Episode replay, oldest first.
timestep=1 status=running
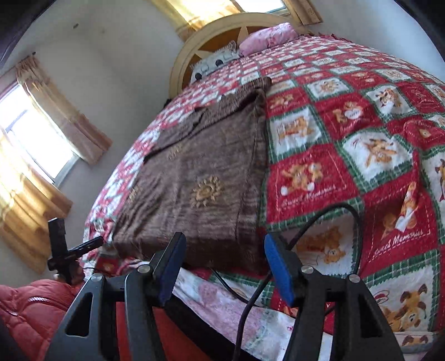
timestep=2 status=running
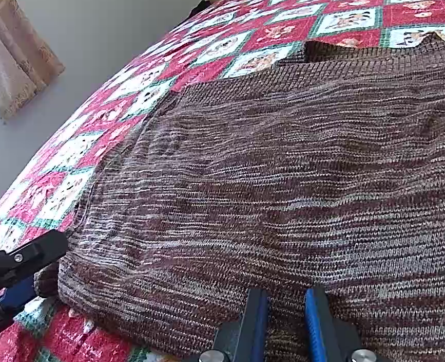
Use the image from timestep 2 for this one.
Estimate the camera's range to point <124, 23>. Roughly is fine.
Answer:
181cm, roughly.
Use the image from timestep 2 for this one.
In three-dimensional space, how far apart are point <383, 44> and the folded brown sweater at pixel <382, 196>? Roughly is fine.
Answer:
~22cm
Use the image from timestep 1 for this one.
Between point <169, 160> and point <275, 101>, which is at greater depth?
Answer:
Probably point <169, 160>.
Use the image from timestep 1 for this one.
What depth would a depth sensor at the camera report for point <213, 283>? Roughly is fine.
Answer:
Point <213, 283> sits about 20cm away.
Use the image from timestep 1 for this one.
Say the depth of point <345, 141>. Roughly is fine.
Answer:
I'd say 17cm.
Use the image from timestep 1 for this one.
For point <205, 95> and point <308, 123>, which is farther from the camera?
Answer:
Point <205, 95> sits farther back.
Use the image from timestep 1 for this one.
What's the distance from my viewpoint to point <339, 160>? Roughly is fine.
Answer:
I'd estimate 15cm.
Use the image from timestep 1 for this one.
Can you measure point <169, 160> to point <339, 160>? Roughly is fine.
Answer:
roughly 36cm
